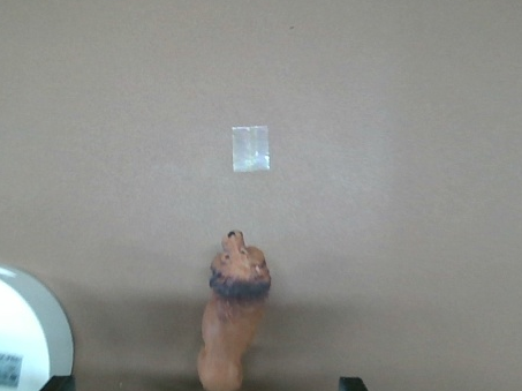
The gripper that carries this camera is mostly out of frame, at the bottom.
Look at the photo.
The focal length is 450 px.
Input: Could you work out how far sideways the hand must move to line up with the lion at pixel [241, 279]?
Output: Right by 13 mm
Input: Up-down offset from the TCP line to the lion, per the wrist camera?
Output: Up by 27 mm
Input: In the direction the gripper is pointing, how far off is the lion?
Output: 59 mm
